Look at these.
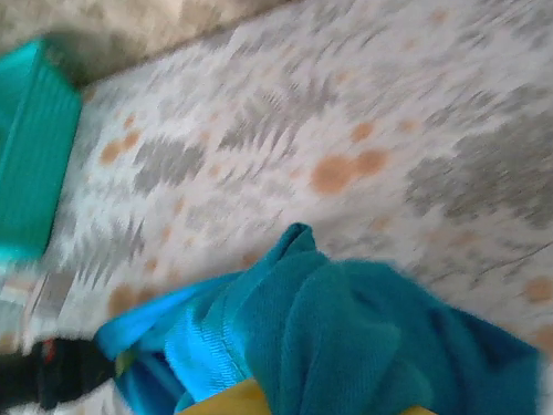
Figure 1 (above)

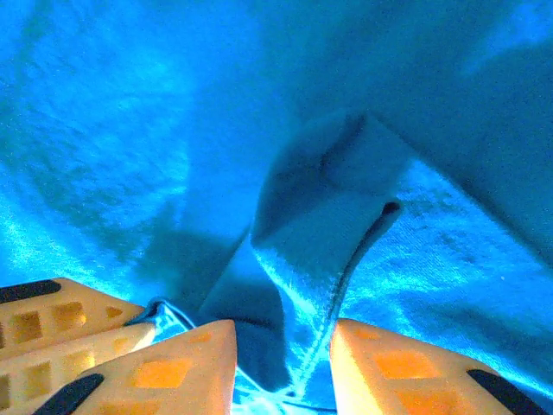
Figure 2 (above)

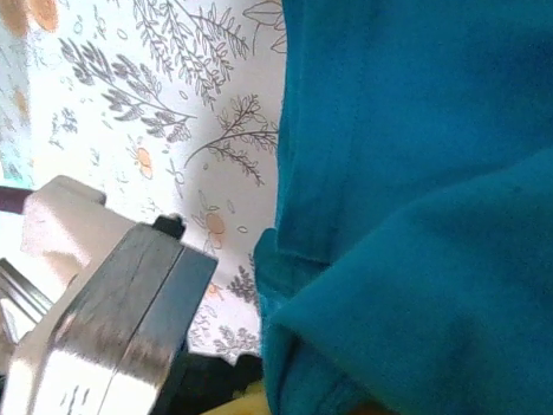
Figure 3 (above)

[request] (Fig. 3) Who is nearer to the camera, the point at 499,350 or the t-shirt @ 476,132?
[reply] The point at 499,350.
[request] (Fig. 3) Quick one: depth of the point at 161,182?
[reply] Roughly 25.1 centimeters.
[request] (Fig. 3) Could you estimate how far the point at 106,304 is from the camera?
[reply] Roughly 9.1 centimeters.
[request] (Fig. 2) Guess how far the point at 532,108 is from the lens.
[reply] Roughly 8.5 centimeters.
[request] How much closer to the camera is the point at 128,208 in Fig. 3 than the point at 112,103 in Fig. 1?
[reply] 41.1 centimeters.
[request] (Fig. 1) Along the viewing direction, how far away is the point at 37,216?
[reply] Roughly 61.7 centimeters.
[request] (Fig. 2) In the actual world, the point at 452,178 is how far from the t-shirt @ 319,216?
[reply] Roughly 4.0 centimeters.
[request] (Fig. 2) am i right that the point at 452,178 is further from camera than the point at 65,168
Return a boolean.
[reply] False
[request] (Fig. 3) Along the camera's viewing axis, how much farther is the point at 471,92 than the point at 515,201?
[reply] Roughly 3.0 centimeters.
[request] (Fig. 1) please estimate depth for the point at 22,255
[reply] Roughly 59.7 centimeters.
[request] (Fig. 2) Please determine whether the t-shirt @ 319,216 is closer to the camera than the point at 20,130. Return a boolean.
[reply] True
